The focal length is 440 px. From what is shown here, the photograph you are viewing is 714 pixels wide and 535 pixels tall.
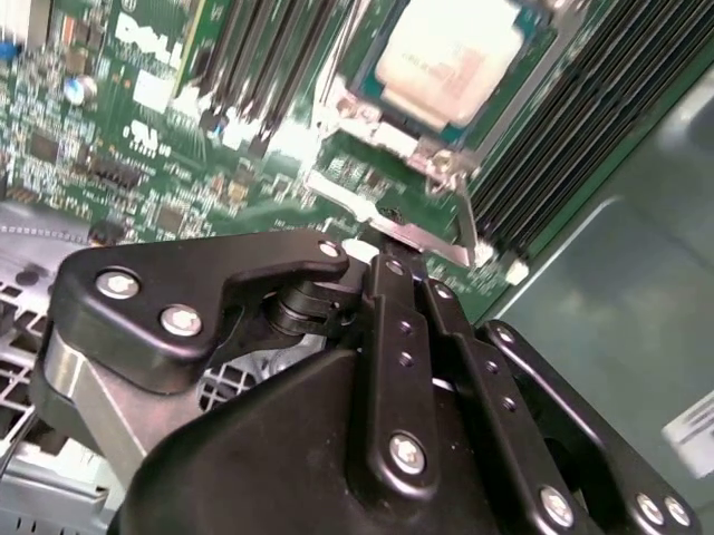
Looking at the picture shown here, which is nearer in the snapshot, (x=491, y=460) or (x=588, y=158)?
(x=491, y=460)

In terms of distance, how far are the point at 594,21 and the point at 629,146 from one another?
0.179ft

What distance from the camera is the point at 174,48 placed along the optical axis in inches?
6.65

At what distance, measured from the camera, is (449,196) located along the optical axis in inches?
7.86

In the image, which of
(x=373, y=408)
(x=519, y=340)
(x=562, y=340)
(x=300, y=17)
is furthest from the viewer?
(x=562, y=340)

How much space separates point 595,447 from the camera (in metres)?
0.095

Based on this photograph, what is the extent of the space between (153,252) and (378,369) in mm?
47

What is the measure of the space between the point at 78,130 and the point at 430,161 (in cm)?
15.0

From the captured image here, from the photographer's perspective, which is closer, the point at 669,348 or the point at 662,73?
the point at 669,348

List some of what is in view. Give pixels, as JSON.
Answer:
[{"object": "thin silvery locking lever", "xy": [368, 210]}]

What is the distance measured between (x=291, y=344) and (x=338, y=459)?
4.9 centimetres

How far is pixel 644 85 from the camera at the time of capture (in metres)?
0.171

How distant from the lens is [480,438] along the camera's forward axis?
0.269ft

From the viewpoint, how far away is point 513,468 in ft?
0.234

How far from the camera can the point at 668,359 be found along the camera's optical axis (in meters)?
0.138

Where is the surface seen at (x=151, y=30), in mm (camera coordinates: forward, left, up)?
(165, 77, 88)

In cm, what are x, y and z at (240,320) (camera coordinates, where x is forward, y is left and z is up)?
(10.2, 2.7, -1.3)

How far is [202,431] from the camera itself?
0.061 meters
